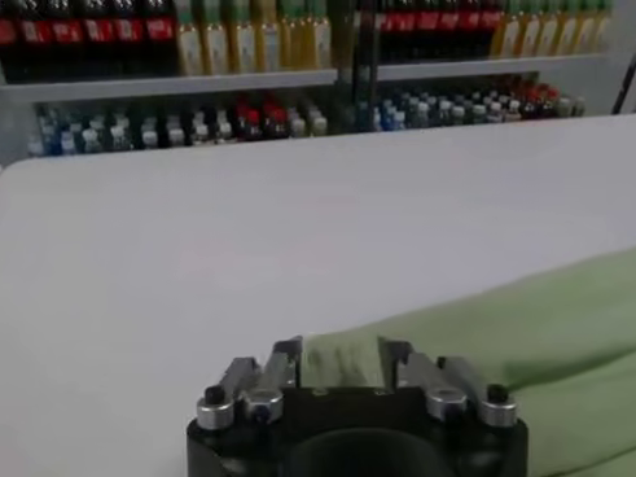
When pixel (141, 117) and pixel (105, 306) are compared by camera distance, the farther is pixel (141, 117).
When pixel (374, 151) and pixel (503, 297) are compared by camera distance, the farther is pixel (374, 151).
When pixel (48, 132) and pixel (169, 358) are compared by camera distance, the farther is pixel (48, 132).
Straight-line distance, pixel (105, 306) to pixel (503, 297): 299mm.
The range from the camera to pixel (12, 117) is 1137mm.
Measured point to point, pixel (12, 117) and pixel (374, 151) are 1084mm apart.
